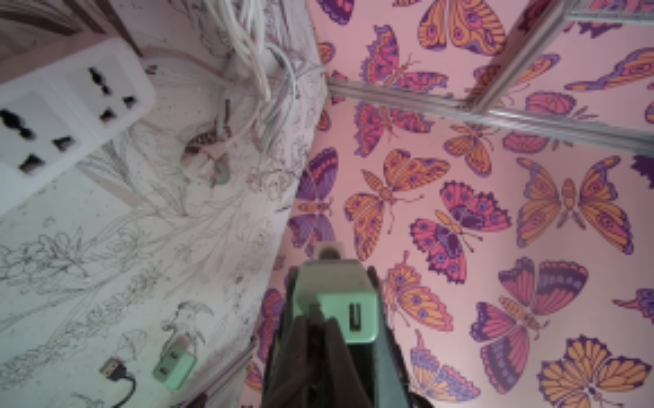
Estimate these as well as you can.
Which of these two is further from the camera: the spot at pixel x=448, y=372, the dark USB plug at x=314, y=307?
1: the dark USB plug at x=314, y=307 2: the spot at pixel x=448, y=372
2

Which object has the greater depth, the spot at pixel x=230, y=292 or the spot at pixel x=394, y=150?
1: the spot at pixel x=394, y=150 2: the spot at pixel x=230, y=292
1

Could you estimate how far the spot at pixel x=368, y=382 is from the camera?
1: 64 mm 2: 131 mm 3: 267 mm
2

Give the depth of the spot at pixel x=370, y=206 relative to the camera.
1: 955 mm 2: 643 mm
2

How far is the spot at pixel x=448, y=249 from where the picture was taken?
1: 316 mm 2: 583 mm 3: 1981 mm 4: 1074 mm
2

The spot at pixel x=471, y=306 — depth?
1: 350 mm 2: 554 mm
2

